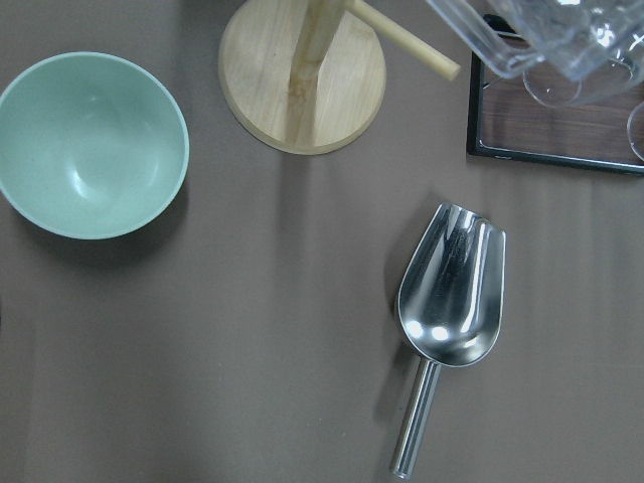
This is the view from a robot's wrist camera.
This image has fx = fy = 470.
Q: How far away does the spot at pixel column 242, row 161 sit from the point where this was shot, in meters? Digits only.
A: 0.406
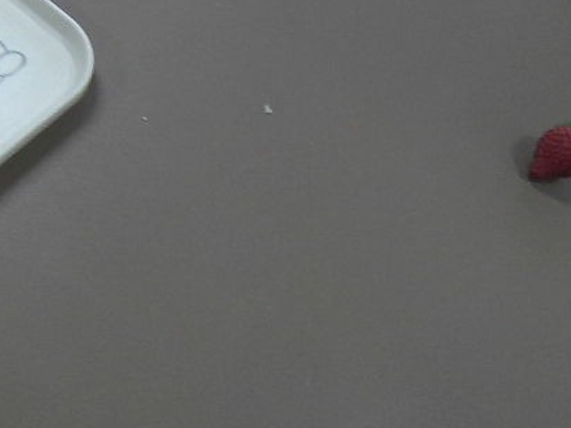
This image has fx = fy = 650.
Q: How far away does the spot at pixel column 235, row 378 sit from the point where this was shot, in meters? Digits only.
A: 0.297
